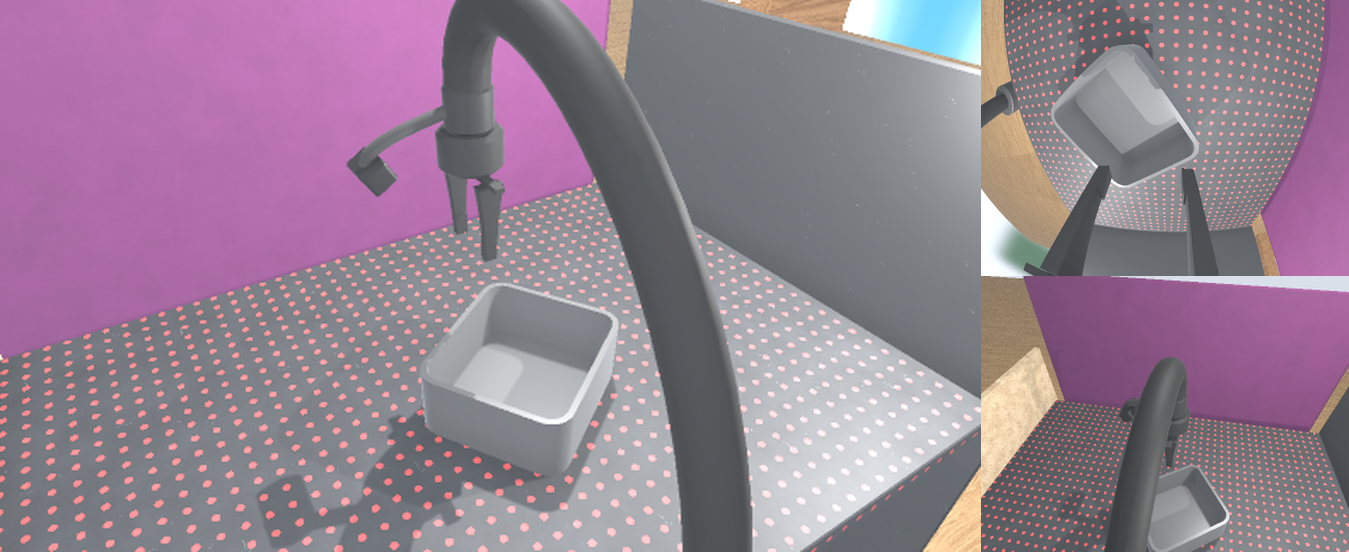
Query: which one is more distant the point at <989, 149> or the point at <1048, 48>
Answer in a sentence.
Result: Depth comparison of the point at <989, 149> and the point at <1048, 48>: the farther is the point at <989, 149>.
Query: Estimate depth: the bin seen at <1126, 117>. Answer in a sentence.
Result: From the viewpoint of this photo, the bin seen at <1126, 117> is 33.9cm away.
Query: distance from camera to the point at <1062, 217>? Tell me briefly.
Result: The camera is separated from the point at <1062, 217> by 203.1cm.
Query: Does the camera see the point at <1343, 158> from a shorter distance than the point at <1305, 212>? (yes/no)
Result: yes
Query: Camera distance of the point at <1212, 1>? Use a full sentence.
Result: The camera's distance to the point at <1212, 1> comes out to 21.5cm.
Query: camera to the point at <1324, 221> distance pls
Tell me briefly.
Result: The depth of the point at <1324, 221> is 26.8cm.
Query: If I drew a straight line from the point at <1324, 221> to the bin seen at <1126, 117>, how long would it be? Answer in a sentence.
Result: The point at <1324, 221> and the bin seen at <1126, 117> sit about 58.4cm from each other.
